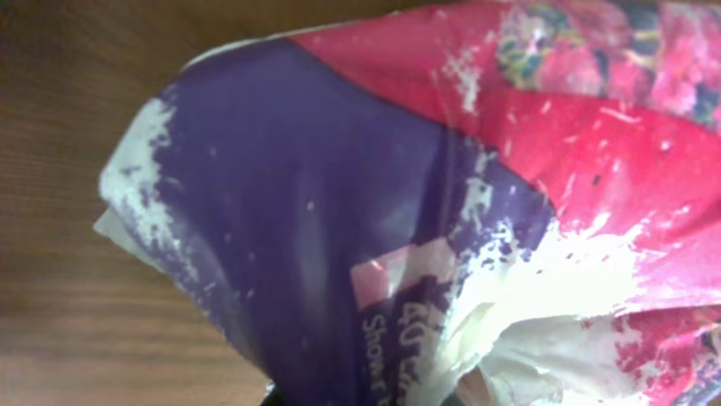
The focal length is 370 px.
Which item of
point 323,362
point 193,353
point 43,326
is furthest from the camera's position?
point 193,353

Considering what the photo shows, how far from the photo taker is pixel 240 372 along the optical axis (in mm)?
155

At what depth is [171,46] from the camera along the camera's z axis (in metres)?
0.10

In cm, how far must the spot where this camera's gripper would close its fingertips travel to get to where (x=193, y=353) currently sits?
8.6

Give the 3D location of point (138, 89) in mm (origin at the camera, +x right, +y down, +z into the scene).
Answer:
(-64, -33, 107)

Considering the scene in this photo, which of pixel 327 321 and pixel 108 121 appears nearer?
pixel 327 321

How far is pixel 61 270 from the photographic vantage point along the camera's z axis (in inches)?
4.67

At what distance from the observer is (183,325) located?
139 mm

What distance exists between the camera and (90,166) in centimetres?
11.0

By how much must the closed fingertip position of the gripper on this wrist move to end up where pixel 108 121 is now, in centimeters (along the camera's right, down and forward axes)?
(-7.4, -5.9, 1.3)

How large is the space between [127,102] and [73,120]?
16 mm

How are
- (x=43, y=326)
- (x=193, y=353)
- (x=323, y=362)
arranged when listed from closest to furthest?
1. (x=323, y=362)
2. (x=43, y=326)
3. (x=193, y=353)

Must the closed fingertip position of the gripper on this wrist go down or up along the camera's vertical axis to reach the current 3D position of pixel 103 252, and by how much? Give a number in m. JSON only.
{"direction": "up", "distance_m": 0.018}

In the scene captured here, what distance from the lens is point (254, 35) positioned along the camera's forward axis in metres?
0.11

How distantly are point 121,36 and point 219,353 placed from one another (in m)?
0.12

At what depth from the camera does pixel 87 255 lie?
0.391 ft

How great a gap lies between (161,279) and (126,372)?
4.3cm

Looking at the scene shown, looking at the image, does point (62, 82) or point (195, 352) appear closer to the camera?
point (62, 82)

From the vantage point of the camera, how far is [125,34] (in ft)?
0.33

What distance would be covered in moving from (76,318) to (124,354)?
2.2 cm

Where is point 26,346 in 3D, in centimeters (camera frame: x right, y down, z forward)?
(-11.3, 5.0, 12.4)

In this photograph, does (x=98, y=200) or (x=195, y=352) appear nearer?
(x=98, y=200)

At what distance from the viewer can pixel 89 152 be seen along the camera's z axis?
0.11 metres

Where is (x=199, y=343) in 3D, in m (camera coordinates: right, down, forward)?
(-0.062, 0.056, 0.144)

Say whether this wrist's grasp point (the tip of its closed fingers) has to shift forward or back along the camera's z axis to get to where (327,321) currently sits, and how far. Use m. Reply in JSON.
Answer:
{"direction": "back", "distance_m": 0.033}

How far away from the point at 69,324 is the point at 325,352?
0.12m
